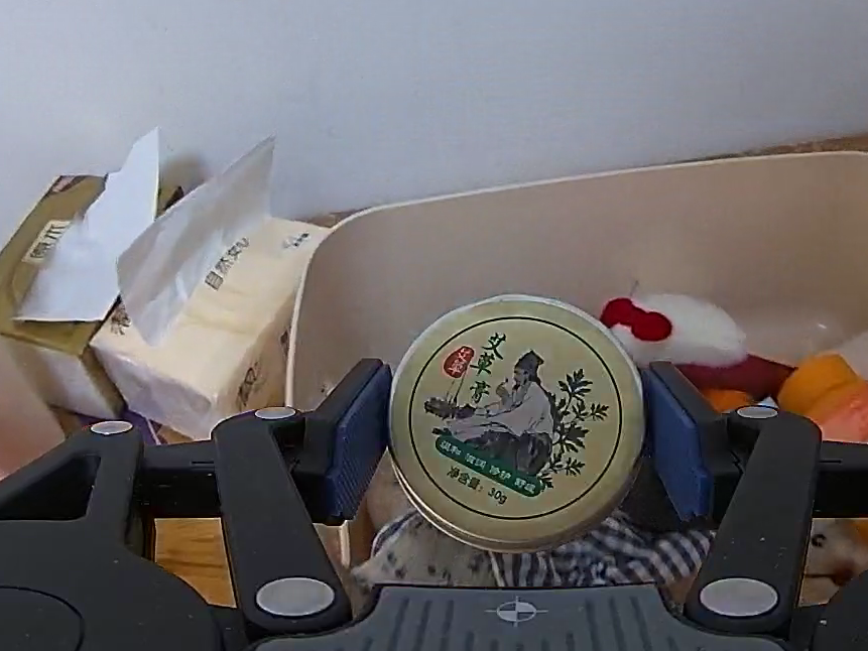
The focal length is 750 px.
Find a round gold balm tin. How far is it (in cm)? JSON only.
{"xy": [517, 404], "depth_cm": 12.7}
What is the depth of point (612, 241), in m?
0.358
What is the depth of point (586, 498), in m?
0.122
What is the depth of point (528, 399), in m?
0.128
